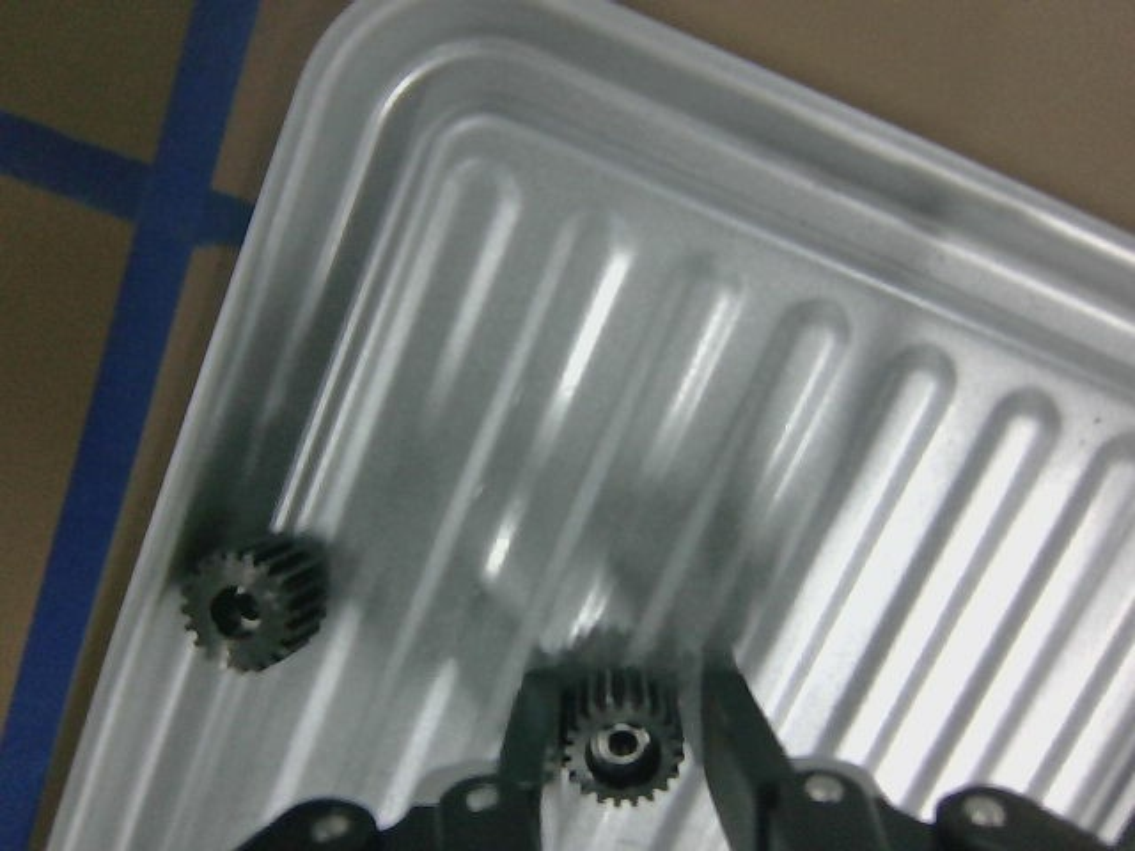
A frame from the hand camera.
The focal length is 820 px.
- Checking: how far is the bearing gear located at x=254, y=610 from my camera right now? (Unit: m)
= 0.141
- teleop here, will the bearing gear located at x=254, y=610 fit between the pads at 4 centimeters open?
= Yes.
